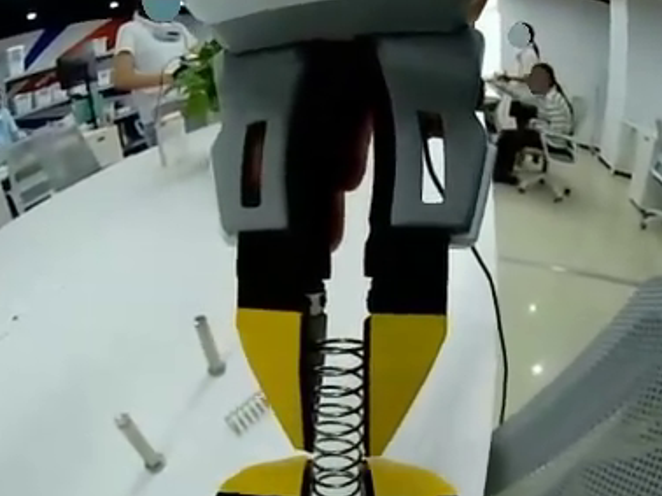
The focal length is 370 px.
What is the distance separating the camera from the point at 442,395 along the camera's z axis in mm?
266

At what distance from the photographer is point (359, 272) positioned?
428 millimetres

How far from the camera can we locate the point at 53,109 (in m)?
3.770

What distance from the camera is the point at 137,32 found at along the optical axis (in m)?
1.195

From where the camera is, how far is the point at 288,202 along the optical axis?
104 millimetres

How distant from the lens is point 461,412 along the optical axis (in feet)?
0.818

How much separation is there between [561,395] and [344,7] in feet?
0.754

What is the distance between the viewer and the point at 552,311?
5.086 ft

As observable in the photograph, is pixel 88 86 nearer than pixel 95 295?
No

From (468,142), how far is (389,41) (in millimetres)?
38

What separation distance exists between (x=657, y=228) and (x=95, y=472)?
376.8 centimetres

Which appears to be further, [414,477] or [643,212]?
[643,212]

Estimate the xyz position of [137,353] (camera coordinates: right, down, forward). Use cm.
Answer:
(-19.4, 9.9, 32.2)

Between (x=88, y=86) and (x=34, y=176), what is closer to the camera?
(x=34, y=176)

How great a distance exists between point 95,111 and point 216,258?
411.3 cm

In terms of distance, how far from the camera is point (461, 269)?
1.398ft

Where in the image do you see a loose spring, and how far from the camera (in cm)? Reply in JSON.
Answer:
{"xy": [246, 410], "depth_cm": 25.5}

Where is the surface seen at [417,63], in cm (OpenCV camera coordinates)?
(2.4, -5.3, 9.5)
